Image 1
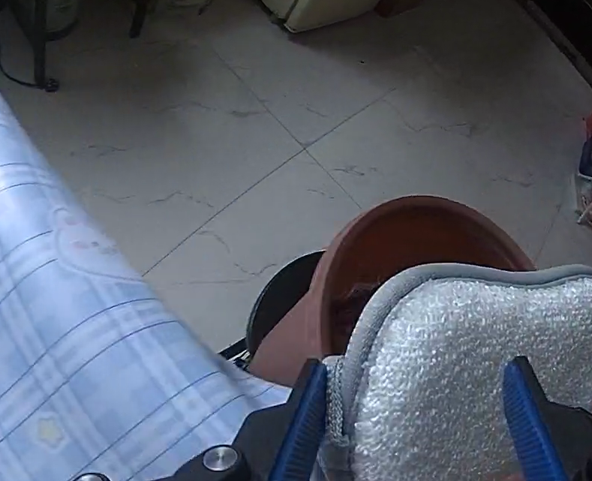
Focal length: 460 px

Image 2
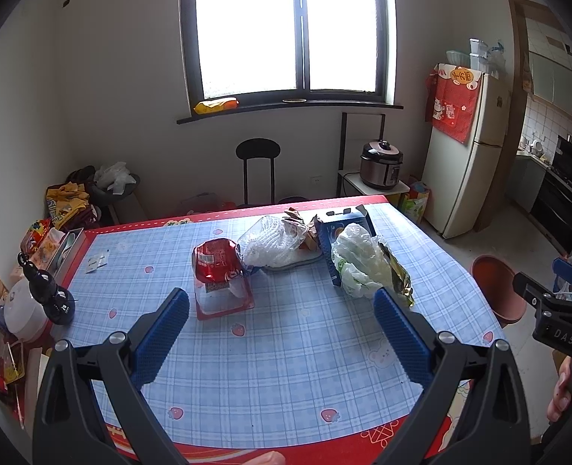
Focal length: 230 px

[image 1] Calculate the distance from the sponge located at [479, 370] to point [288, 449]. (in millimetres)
82 mm

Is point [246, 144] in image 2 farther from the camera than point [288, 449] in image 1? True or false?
true

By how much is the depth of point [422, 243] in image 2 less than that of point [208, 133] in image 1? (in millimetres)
626 mm

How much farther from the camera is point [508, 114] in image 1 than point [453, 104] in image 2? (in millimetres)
668 mm

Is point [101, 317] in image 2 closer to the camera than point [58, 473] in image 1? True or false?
false

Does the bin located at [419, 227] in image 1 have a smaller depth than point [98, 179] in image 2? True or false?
true

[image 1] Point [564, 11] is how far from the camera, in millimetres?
2305 mm

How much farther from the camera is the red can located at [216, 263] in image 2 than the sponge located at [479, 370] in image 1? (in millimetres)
302 mm

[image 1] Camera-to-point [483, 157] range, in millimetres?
1589 mm

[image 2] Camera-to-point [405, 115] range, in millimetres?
1458 mm

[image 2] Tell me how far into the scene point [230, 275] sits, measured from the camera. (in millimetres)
428 mm

